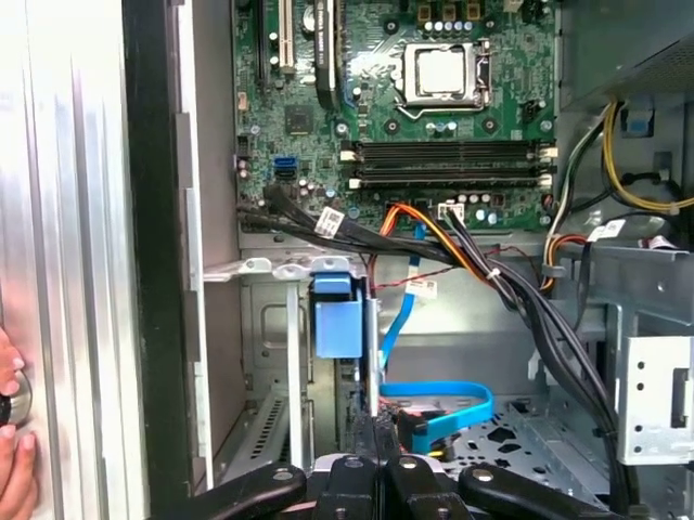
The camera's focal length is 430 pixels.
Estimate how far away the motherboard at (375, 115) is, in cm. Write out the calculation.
Physical span ~ 24.3 cm
Endpoints: (236, 115), (553, 115)
Span in the image = 553 - 236 = 317 px
Depth = focal length * physical span / span in the image = 430 * 24.3 / 317 = 33.0 cm
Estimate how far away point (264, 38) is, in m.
0.32
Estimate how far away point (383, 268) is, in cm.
30.4
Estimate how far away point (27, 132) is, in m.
0.35
